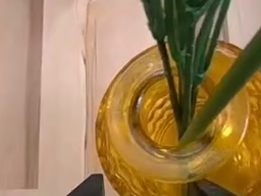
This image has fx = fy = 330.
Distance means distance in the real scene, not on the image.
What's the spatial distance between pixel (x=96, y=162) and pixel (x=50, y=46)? 3.7 inches
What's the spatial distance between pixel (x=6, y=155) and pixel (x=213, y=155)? 6.8 inches
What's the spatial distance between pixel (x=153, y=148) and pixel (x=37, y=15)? 7.4 inches
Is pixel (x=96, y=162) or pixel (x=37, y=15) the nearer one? Pixel (x=96, y=162)
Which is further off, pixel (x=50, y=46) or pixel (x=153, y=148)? Pixel (x=50, y=46)
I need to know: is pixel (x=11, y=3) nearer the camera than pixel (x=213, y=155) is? No
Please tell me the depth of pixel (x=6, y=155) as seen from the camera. 9.1 inches
